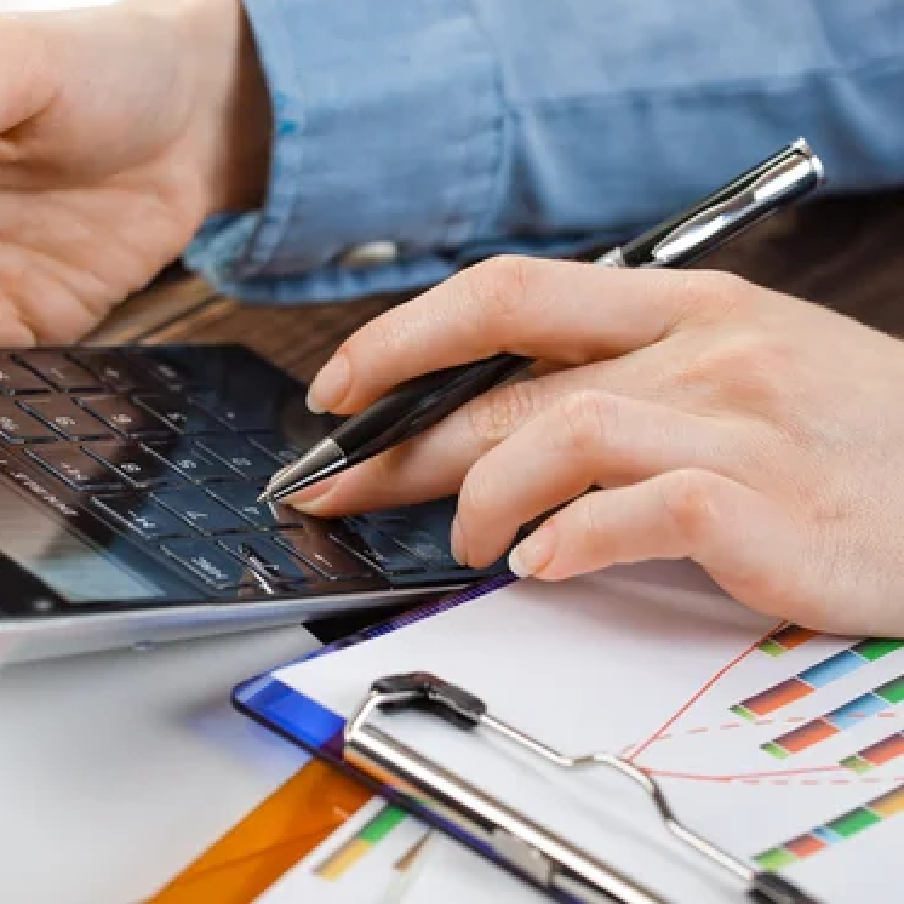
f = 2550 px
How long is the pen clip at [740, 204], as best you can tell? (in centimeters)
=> About 3.8 centimeters, I think.
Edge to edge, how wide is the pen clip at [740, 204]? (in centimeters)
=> Probably around 0.6 centimeters.
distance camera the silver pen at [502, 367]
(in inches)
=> The camera is 19.1 inches from the silver pen at [502, 367].
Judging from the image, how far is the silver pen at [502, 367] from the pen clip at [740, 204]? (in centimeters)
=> Just about 6.1 centimeters.
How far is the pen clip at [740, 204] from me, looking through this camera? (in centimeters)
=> 50.2 centimeters or so.
